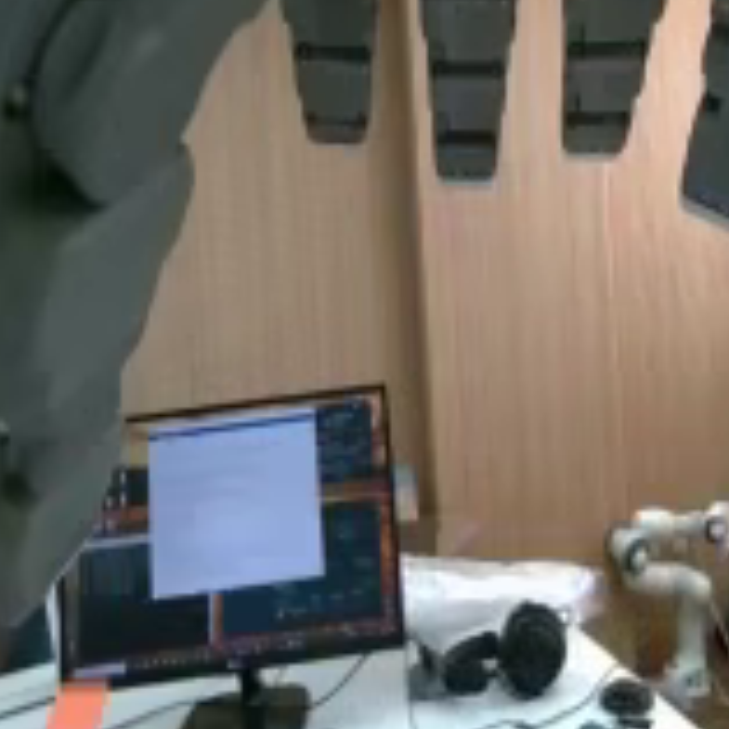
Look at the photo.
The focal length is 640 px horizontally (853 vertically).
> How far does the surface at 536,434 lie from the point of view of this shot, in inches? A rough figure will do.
100 inches
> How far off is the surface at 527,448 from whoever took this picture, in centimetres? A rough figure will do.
254 centimetres
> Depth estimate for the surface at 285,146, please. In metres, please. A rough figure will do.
2.68 metres
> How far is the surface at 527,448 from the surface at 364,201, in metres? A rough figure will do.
1.03 metres
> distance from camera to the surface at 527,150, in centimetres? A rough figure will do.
262 centimetres
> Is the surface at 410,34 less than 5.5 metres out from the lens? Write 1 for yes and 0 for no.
1
